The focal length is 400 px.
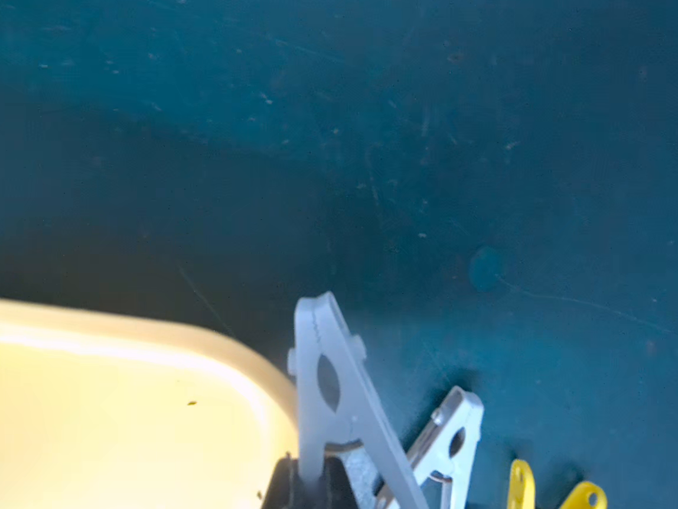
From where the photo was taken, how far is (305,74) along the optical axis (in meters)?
0.151

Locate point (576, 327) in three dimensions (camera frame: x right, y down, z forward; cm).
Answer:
(8.7, 2.6, 16.0)

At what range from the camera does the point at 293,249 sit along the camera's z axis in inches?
6.03

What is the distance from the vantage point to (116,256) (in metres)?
0.149

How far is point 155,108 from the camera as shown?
148mm

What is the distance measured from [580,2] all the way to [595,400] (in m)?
0.135

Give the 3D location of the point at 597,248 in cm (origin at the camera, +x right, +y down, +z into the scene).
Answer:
(9.3, -0.2, 16.0)

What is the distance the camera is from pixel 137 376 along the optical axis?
5.73 inches

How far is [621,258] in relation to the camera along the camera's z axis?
16.0 centimetres

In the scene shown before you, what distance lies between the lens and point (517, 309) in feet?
0.521

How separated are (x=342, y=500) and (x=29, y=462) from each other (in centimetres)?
14.8

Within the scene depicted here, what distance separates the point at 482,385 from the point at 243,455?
0.314ft

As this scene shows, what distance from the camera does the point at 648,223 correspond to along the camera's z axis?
16.0 cm

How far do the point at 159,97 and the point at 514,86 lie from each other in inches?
5.24

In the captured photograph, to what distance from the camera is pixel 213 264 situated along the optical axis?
151 mm

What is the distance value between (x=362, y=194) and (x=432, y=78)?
0.046 m

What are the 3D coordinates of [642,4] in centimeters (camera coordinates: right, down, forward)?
(10.5, -8.2, 15.7)

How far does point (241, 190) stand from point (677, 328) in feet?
0.553
